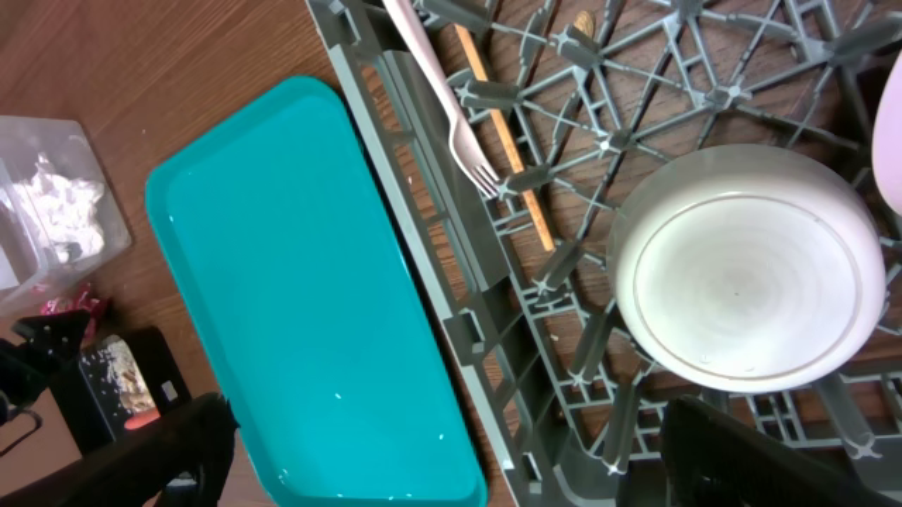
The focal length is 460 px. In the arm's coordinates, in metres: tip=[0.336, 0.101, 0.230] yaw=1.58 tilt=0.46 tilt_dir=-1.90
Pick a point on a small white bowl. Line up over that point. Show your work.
Small white bowl: pixel (747, 273)
Where the gripper would land: (601, 217)
Offset right in the image ≈ 0.071 m
Offset up in the image ≈ 0.000 m
Image right, in the arm's axes = (cos(yaw), sin(yaw)) = (cos(1.58), sin(1.58)) = (-0.009, 1.000)
Image up, in the arm's axes = (-sin(yaw), cos(yaw)) = (-1.000, -0.009)
Move = offset right · image right + offset up · image up = 0.071 · (-0.009, 1.000) + 0.000 · (-1.000, -0.009) = (-0.001, 0.071) m
Target = tip + move = (0.336, 0.101) + (-0.001, 0.071) = (0.335, 0.172) m
Distance to move = √((-0.001)² + 0.071²) = 0.071 m
Lined up before moving (within 0.02 m)? 0.071 ≥ 0.02, so no
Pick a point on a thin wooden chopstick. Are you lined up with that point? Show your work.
Thin wooden chopstick: pixel (465, 35)
Where the gripper would land: (601, 217)
Offset right in the image ≈ -0.086 m
Offset up in the image ≈ 0.111 m
Image right, in the arm's axes = (cos(yaw), sin(yaw)) = (cos(1.58), sin(1.58)) = (-0.009, 1.000)
Image up, in the arm's axes = (-sin(yaw), cos(yaw)) = (-1.000, -0.009)
Move = offset right · image right + offset up · image up = -0.086 · (-0.009, 1.000) + 0.111 · (-1.000, -0.009) = (-0.110, -0.087) m
Target = tip + move = (0.336, 0.101) + (-0.110, -0.087) = (0.226, 0.014) m
Distance to move = √((-0.110)² + (-0.087)²) = 0.140 m
Lined up (within 0.02 m)? 0.140 ≥ 0.02, so no
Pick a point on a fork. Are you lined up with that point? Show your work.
Fork: pixel (468, 154)
Where the gripper would land: (601, 217)
Offset right in the image ≈ -0.086 m
Offset up in the image ≈ 0.039 m
Image right, in the arm's axes = (cos(yaw), sin(yaw)) = (cos(1.58), sin(1.58)) = (-0.009, 1.000)
Image up, in the arm's axes = (-sin(yaw), cos(yaw)) = (-1.000, -0.009)
Move = offset right · image right + offset up · image up = -0.086 · (-0.009, 1.000) + 0.039 · (-1.000, -0.009) = (-0.038, -0.086) m
Target = tip + move = (0.336, 0.101) + (-0.038, -0.086) = (0.298, 0.015) m
Distance to move = √((-0.038)² + (-0.086)²) = 0.094 m
Lined up (within 0.02 m)? 0.094 ≥ 0.02, so no
